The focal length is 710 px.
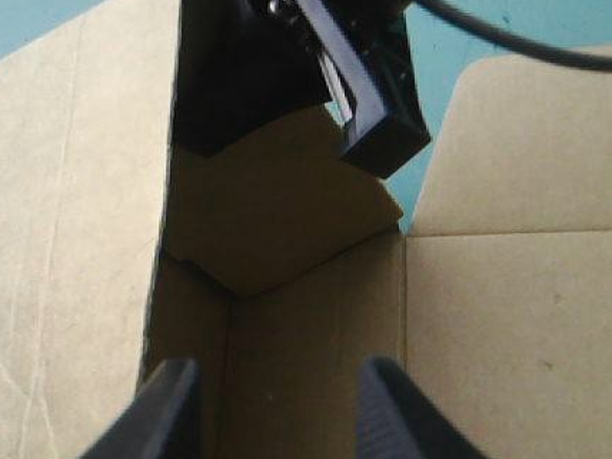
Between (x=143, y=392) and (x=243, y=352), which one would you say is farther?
(x=243, y=352)

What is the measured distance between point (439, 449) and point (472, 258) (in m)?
0.277

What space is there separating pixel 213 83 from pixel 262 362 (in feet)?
0.598

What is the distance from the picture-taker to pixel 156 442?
8.8cm

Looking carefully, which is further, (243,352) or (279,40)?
(243,352)

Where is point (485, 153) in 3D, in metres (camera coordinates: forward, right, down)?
(0.382, 0.095, -0.041)

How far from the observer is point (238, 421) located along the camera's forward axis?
37.0 cm

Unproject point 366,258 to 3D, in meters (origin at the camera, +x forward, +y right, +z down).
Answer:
(0.378, 0.032, 0.015)

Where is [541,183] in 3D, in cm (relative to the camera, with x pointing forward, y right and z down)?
(36.4, 11.8, -2.3)

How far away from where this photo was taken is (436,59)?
42.7cm

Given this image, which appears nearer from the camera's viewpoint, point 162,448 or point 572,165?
point 162,448

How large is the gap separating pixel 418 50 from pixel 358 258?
5.57 inches

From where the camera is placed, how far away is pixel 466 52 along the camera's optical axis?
422mm

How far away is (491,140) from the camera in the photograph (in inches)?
15.11

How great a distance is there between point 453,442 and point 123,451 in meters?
0.041

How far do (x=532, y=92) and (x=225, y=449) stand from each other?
25.1cm

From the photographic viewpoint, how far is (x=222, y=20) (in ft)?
0.766

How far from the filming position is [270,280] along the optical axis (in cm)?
38.4

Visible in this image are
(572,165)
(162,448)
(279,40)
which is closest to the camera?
(162,448)

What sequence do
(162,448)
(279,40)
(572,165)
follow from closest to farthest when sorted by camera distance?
(162,448) → (279,40) → (572,165)

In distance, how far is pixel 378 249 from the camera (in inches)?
14.87

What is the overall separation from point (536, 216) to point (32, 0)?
17.36 inches

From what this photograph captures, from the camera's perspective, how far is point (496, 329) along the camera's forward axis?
1.107 feet
